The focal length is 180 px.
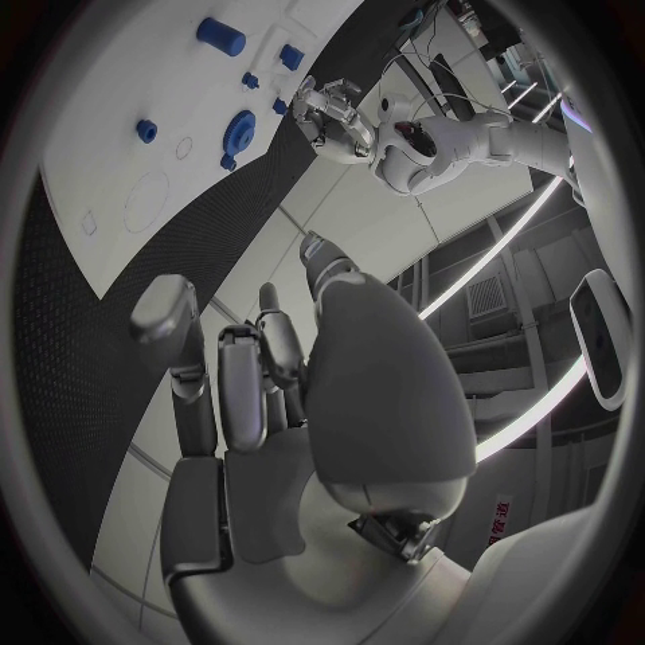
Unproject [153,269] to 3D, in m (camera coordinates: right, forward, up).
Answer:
(-0.264, 0.222, 0.069)

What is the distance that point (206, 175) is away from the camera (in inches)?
8.24

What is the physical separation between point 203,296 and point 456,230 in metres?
1.934

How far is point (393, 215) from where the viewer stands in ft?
4.685

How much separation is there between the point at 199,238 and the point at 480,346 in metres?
2.864

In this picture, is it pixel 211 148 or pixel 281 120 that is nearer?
pixel 211 148

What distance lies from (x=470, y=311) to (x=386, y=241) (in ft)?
5.519

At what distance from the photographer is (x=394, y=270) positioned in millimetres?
1632

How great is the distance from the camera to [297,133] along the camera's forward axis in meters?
0.453

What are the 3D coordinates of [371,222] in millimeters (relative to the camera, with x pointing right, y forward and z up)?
(492, 1496, 713)

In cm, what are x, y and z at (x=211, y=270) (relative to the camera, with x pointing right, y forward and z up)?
(-37.1, 57.5, 14.6)

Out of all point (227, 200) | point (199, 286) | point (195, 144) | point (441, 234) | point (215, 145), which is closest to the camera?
point (195, 144)

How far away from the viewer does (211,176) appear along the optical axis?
0.737 ft

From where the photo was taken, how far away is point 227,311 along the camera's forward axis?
1.198m

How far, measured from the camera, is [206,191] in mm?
248

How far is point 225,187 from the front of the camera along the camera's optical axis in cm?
30.6

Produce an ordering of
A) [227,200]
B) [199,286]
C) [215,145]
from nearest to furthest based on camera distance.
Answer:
[215,145], [227,200], [199,286]

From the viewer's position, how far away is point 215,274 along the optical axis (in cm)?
65.5

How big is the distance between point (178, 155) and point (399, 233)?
170.0 centimetres

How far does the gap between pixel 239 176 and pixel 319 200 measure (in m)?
1.064

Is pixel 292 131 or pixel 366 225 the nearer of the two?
pixel 292 131

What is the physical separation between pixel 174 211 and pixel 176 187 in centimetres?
3.7

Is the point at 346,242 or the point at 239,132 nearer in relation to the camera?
the point at 239,132
